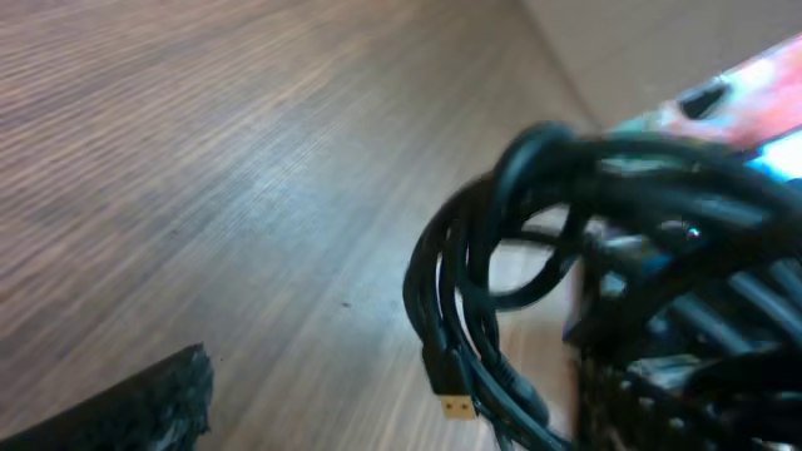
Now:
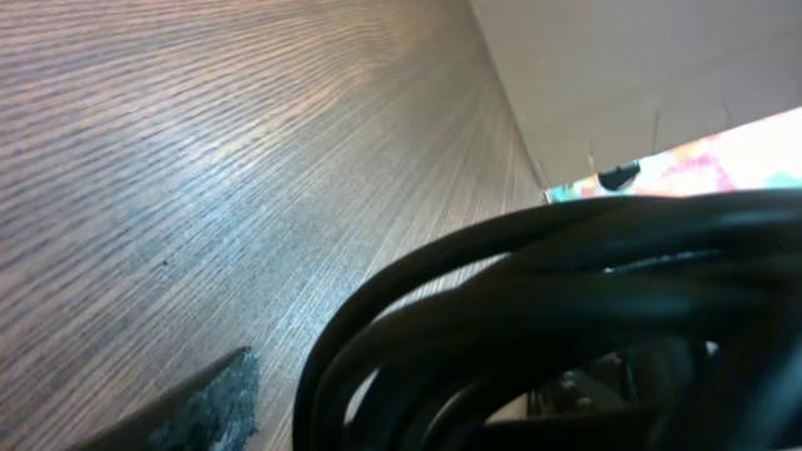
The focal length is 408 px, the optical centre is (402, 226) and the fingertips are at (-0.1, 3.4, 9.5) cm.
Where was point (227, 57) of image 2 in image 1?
[212, 61]
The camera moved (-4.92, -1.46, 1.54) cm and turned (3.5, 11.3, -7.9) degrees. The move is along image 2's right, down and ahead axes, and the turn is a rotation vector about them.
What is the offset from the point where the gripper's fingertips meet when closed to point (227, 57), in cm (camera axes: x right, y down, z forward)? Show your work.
Match in image 1: (212, 61)
Lens distortion: small
With the camera's turn undone = (212, 61) rotated by (-3.5, -11.3, 7.9) degrees = (136, 40)
Shift in x = 136 − 227 = -91 px
Pixels from centre = 136 − 402 = -266 px
Depth = (focal length × move right − pixels from centre × move ahead) / shift = (408 × (-4.92) − (-266) × 1.54) / (-91) = (-2007.36 − (-409.64)) / (-91) = -1597.72 / (-91) = 17.6 cm
Right of the camera = (x − centre x) × depth / focal length = (227 − 402) × 17.6 / 408 = -7.5 cm
Down from the camera = (y − centre y) × depth / focal length = (57 − 226) × 17.6 / 408 = -7.3 cm
From the fingertips = (right, down, depth) − fingertips = (-7.5, -7.3, 17.6) − (-0.1, 3.4, 9.5) = (-7.4, -10.7, 8.1) cm
If I closed now, would that point be between the fingertips? no
